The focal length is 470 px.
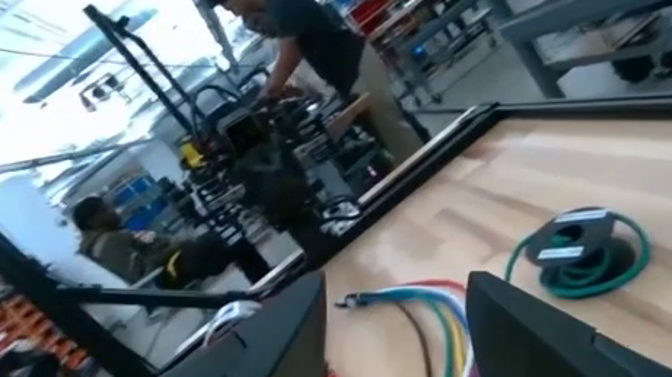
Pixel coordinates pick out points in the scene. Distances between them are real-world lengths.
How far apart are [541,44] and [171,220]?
3.766 m

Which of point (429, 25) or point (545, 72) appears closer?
point (545, 72)

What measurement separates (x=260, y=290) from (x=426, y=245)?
321 mm

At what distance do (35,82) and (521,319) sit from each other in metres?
5.911

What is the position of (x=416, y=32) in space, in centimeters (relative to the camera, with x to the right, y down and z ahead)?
(88.4, -170.4, 519.7)

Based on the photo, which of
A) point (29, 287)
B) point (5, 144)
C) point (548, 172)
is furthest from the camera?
point (5, 144)

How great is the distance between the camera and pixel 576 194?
0.446 m

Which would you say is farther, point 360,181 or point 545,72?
point 360,181

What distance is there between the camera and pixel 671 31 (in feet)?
4.780

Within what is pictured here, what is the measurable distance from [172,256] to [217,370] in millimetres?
3287

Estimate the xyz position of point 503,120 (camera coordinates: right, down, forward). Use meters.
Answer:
(0.276, -0.112, 0.768)

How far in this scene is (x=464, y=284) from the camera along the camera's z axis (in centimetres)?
44.8

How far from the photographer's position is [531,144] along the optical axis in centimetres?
61.5

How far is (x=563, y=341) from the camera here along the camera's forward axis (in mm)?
68

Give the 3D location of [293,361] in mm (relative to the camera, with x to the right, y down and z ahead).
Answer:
(-6, 26, 71)

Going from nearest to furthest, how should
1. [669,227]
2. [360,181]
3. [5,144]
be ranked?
[669,227] → [360,181] → [5,144]

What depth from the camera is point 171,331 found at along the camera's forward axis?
372.0cm

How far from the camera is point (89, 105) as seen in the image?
5138mm

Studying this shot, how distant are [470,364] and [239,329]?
30.5 cm

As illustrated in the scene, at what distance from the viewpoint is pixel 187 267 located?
120.25 inches

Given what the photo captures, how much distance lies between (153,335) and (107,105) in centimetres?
270.2

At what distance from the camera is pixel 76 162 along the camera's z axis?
199.49 inches

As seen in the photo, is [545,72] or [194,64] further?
[194,64]
